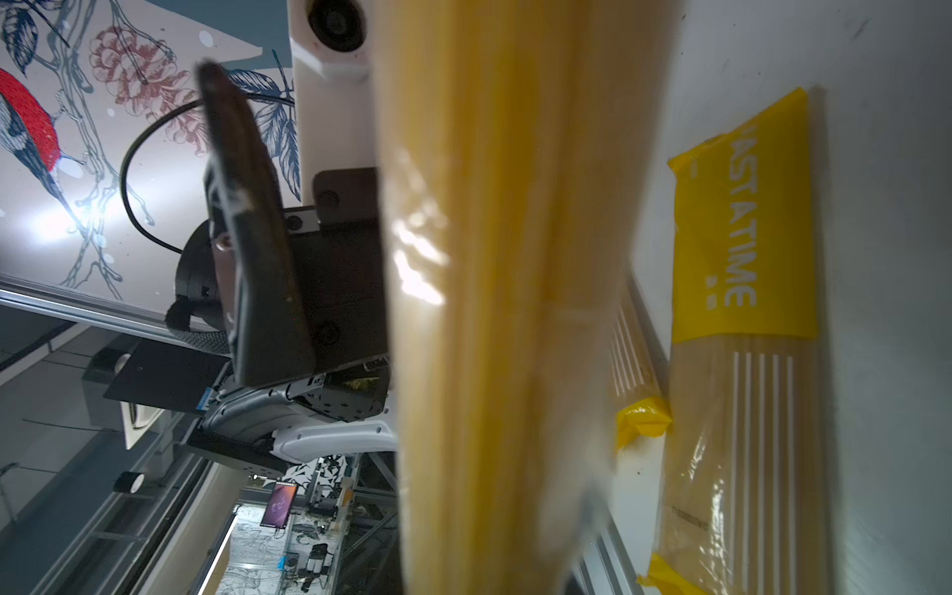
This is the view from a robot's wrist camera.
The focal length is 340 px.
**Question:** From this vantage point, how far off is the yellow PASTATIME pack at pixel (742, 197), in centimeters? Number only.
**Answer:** 21.6

